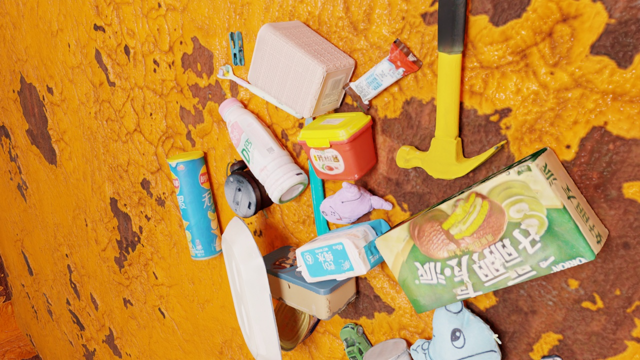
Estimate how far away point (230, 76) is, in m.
0.732
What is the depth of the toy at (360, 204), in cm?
66.2
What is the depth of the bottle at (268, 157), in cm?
74.9
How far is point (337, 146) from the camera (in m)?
0.590
